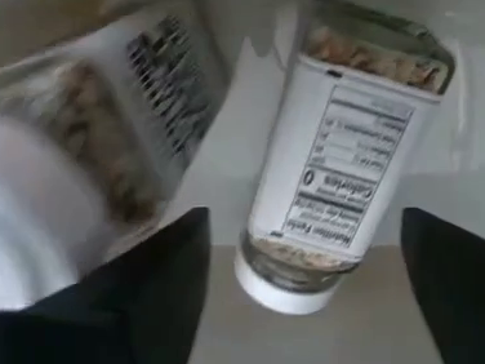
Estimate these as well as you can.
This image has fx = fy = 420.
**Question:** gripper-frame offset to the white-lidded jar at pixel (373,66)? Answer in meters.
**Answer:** right 0.016 meters, up 0.038 meters, forward 0.014 meters

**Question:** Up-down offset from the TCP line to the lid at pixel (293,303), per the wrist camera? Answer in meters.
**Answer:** down 0.049 meters

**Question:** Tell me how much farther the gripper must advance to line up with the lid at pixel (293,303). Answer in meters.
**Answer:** approx. 0.027 meters

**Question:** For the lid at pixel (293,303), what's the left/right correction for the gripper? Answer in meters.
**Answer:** left 0.004 meters

